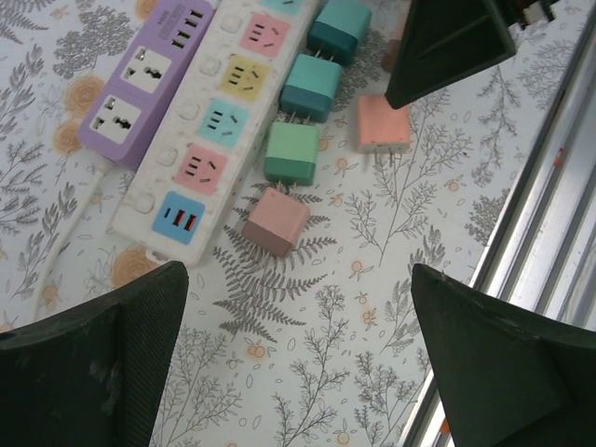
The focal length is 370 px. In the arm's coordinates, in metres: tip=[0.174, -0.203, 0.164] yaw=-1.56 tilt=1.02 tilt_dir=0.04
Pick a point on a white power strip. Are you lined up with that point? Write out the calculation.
White power strip: at (223, 121)
Going straight down, the gripper lands at: (309, 275)
Gap right in the image ≈ -0.068 m
Gap up in the image ≈ 0.124 m
Image right, in the arm's axes = (cos(yaw), sin(yaw)) = (cos(-1.56), sin(-1.56)) = (0.011, -1.000)
Image up, in the arm's axes = (-sin(yaw), cos(yaw)) = (1.000, 0.011)
Move = gap right × image right + gap up × image up = -0.068 × (0.011, -1.000) + 0.124 × (1.000, 0.011) = (0.123, 0.069) m
Goal = tip + move = (0.174, -0.203) + (0.123, 0.069) = (0.297, -0.134) m
Distance to move = √(0.123² + 0.069²) = 0.141 m
Lined up (within 0.02 m)? 0.141 ≥ 0.02, so no
